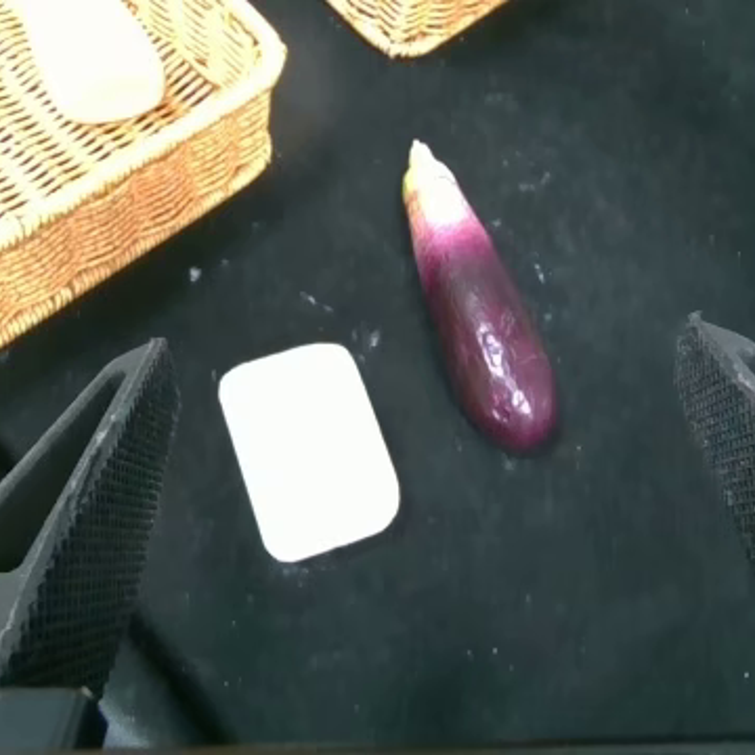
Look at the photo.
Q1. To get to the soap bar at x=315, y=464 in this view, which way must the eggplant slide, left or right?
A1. Left

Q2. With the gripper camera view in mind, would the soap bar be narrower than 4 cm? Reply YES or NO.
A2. NO

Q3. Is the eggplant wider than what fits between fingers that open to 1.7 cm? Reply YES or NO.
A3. YES

